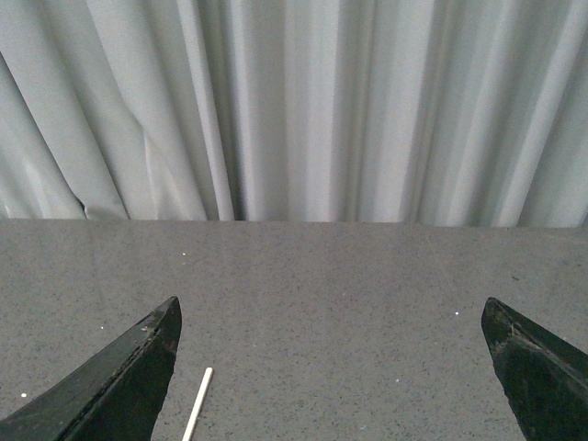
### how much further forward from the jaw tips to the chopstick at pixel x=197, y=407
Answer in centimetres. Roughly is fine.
15 cm.

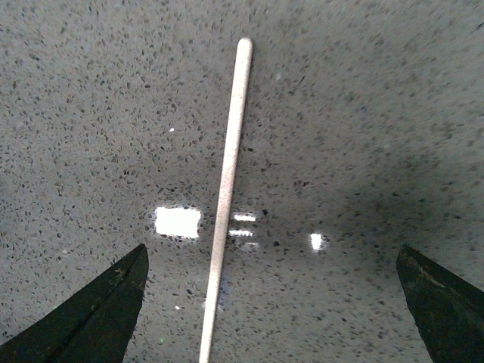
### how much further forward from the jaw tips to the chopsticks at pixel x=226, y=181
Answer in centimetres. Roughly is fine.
6 cm.

